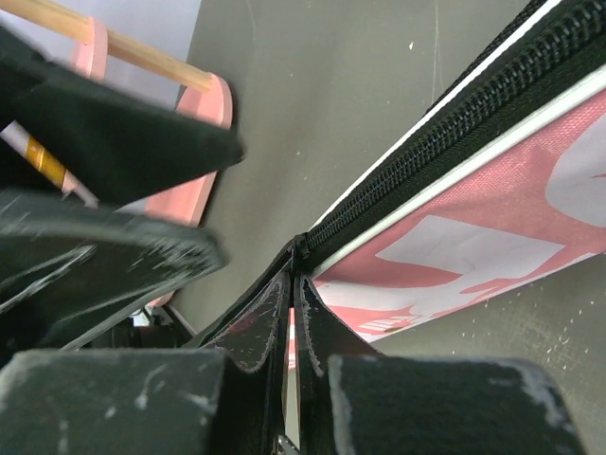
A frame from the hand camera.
point (323, 94) distance from lens: 40.9 centimetres
point (204, 246)/point (177, 15) closer to camera: point (204, 246)
more remote of point (122, 107) and point (104, 269): point (122, 107)
measured depth of point (475, 110): 9.4 centimetres
point (38, 40) camera depth: 60.8 centimetres
